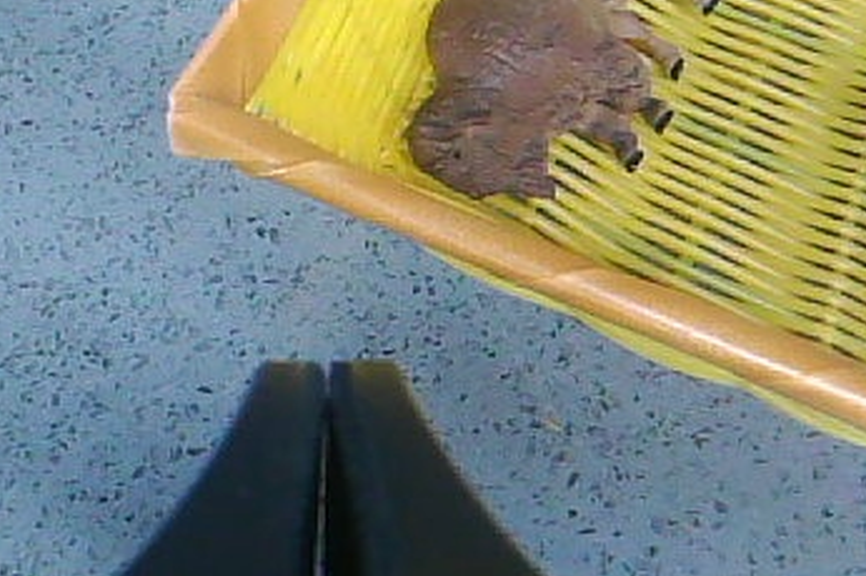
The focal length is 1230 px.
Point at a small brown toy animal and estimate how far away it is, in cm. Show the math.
Location: (536, 46)
Edges: (428, 25), (667, 121)
Apparent size = sqrt((667 - 428)**2 + (121 - 25)**2) = 258 px
Real size ~ 6.1 cm
Depth = focal length * real size / apparent size = 1230 * 6.1 / 258 = 29.1 cm
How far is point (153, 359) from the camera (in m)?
0.292
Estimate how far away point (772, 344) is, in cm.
21.0
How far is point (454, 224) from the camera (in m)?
0.220
